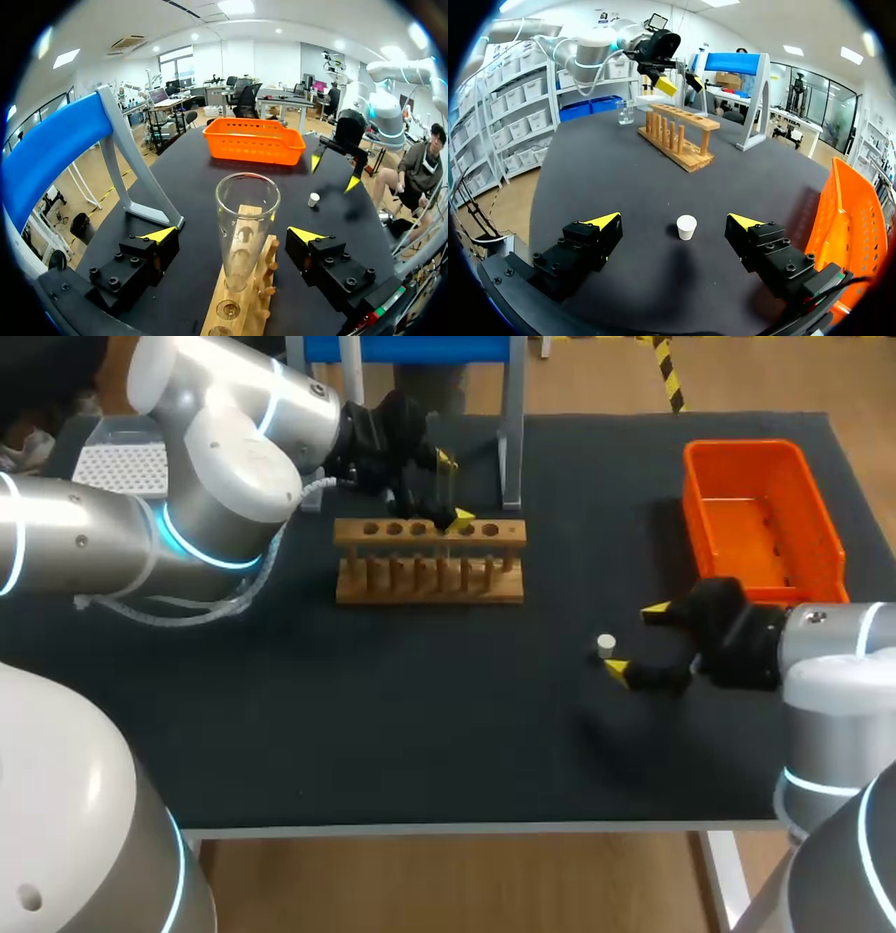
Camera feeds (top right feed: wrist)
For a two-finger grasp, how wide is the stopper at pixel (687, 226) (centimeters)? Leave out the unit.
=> 2.0
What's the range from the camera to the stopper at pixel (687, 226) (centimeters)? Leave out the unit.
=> 14.5
